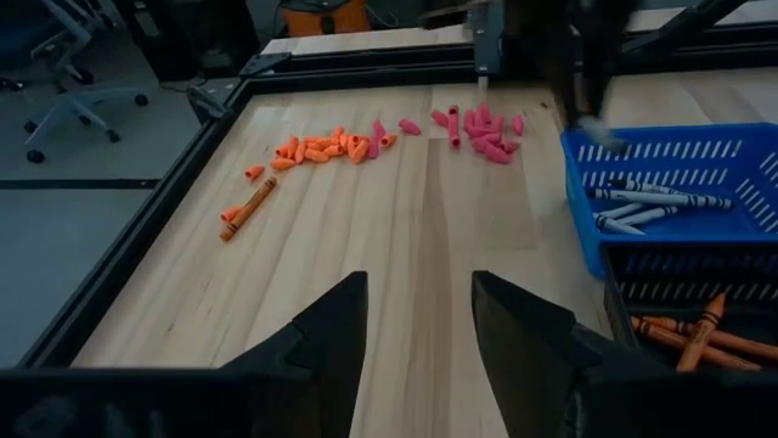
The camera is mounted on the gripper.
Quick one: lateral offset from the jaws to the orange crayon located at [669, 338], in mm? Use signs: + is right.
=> 156
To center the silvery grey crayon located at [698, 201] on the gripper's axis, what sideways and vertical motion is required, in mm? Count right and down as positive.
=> [228, 32]
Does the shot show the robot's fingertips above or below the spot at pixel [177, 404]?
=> above
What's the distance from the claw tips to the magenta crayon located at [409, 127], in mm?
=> 343
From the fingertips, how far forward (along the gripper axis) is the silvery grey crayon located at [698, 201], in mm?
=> 195
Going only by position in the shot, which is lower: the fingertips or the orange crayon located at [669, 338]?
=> the orange crayon located at [669, 338]
